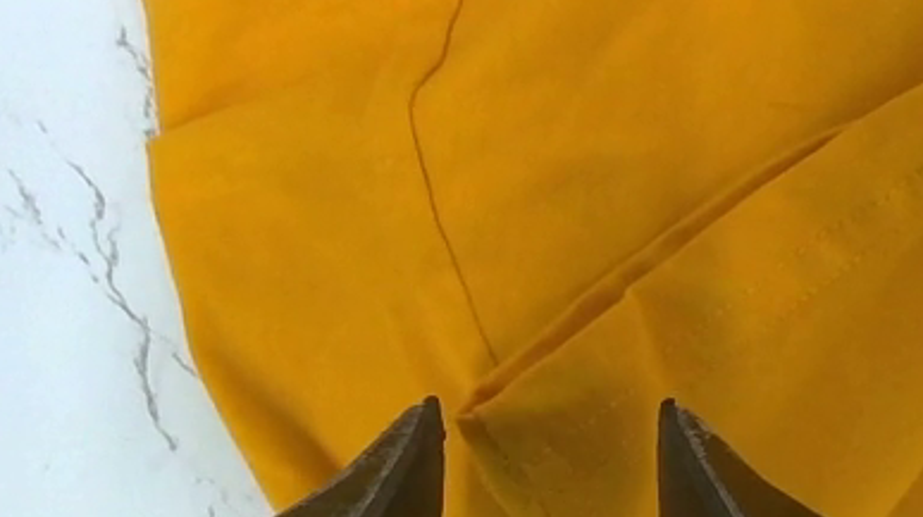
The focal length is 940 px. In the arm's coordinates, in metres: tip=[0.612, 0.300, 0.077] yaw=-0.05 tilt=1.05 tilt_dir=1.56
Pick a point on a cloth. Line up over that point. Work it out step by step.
Cloth: pixel (773, 77)
Going straight down, the gripper lands at: (556, 434)
Offset right in the picture ≈ 0.043 m
Offset up in the picture ≈ 0.069 m
Picture right, in the arm's axes = (cos(yaw), sin(yaw)) = (cos(-0.05), sin(-0.05)) = (0.999, -0.050)
Picture up, in the arm's axes = (-sin(yaw), cos(yaw)) = (0.050, 0.999)
Move = offset right · picture right + offset up · picture up = 0.043 · (0.999, -0.050) + 0.069 · (0.050, 0.999) = (0.046, 0.067) m
Target = tip + move = (0.612, 0.300) + (0.046, 0.067) = (0.658, 0.367) m
Distance to move = √(0.046² + 0.067²) = 0.081 m
Lined up to begin with (within 0.02 m)? 0.081 ≥ 0.02, so no
